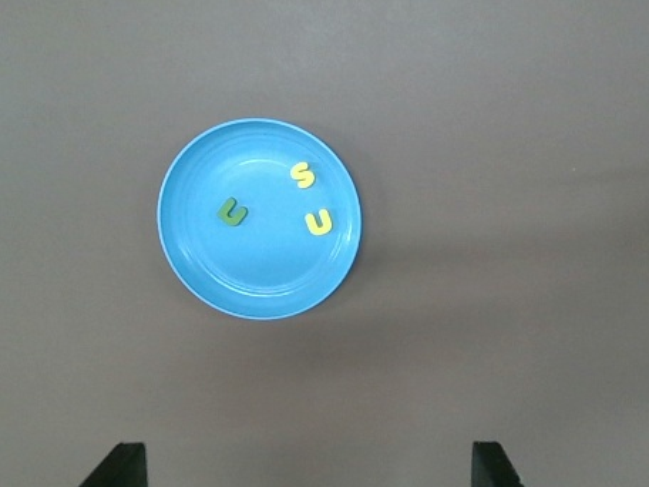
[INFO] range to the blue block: blue block not found
